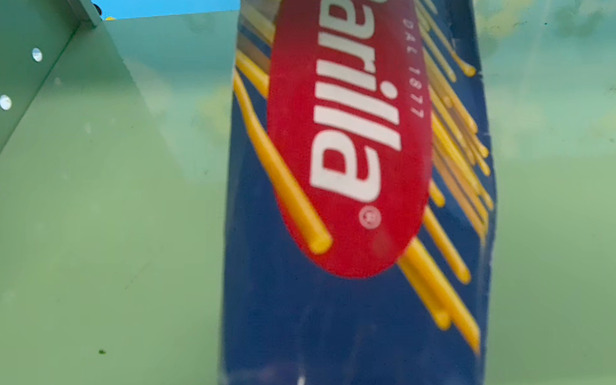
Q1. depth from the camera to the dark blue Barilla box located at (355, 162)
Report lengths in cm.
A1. 7.3 centimetres

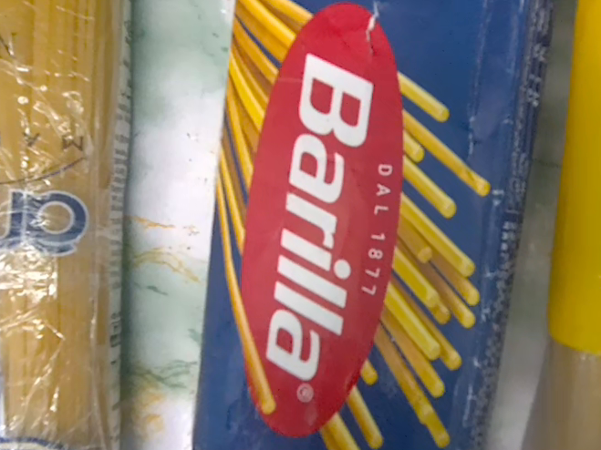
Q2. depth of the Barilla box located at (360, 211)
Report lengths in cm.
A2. 12.3 centimetres

